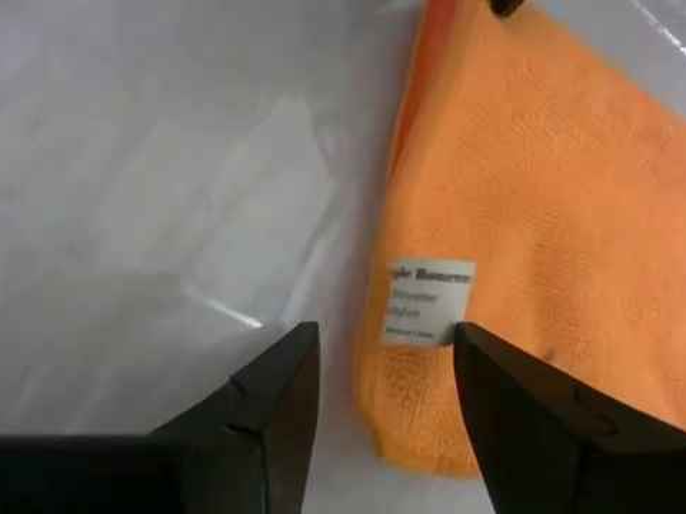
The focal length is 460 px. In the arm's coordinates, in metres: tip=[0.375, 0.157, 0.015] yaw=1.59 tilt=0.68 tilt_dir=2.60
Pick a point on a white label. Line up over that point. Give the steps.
White label: pixel (430, 303)
Going straight down, the gripper lands at: (353, 339)
Gap right in the picture ≈ 0.012 m
Gap up in the picture ≈ 0.008 m
Picture right, in the arm's axes = (cos(yaw), sin(yaw)) = (cos(1.59), sin(1.59)) = (-0.019, 1.000)
Picture up, in the arm's axes = (-sin(yaw), cos(yaw)) = (-1.000, -0.019)
Move = gap right * picture right + gap up * picture up = 0.012 * (-0.019, 1.000) + 0.008 * (-1.000, -0.019) = (-0.008, 0.012) m
Target = tip + move = (0.375, 0.157) + (-0.008, 0.012) = (0.367, 0.169) m
Length of the move = sqrt((-0.008)^2 + 0.012^2) = 0.014 m
Lined up to begin with (within 0.02 m)? 0.014 < 0.02, so yes
